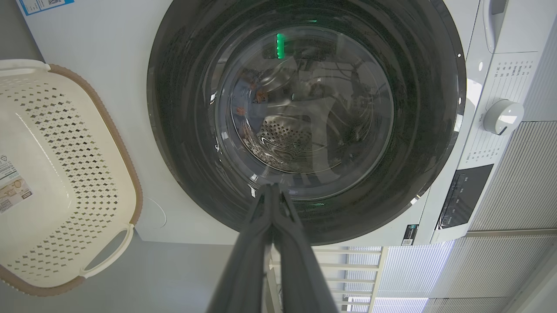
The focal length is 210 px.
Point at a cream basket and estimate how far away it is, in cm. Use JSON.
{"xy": [56, 174], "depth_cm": 37.6}
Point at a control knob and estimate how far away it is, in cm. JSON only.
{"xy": [503, 116], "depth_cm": 28.6}
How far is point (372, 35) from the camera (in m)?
0.27
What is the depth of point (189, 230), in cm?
49.9
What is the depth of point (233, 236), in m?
0.48
